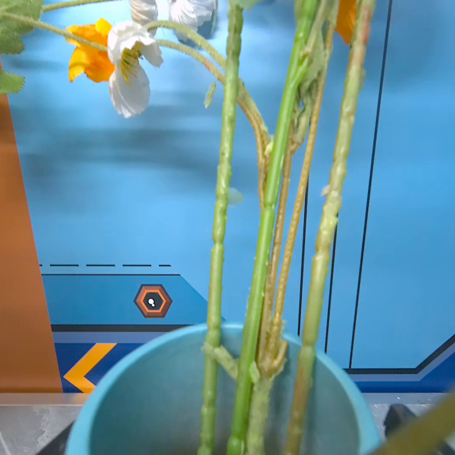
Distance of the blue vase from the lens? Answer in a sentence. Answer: It's about 7.6 centimetres away.
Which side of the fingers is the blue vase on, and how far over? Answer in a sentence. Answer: I'd say 3.5 centimetres left.
